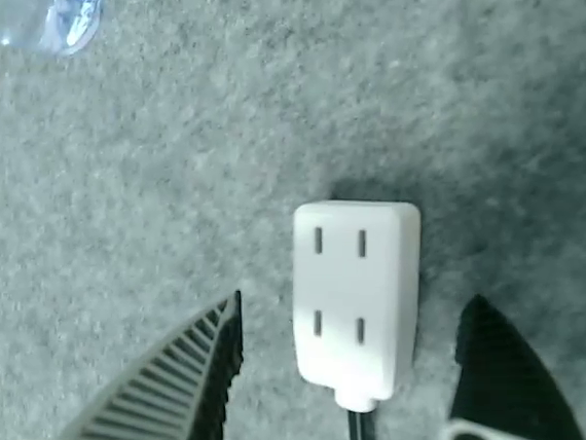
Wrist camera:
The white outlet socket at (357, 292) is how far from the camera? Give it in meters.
About 0.13 m from the camera.
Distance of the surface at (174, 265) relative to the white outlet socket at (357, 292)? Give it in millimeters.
Close to 96 mm.
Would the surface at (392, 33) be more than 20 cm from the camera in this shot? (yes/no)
no
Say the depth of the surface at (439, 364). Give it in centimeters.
The camera is 14 cm from the surface at (439, 364).
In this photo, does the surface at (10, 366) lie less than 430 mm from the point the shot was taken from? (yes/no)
yes
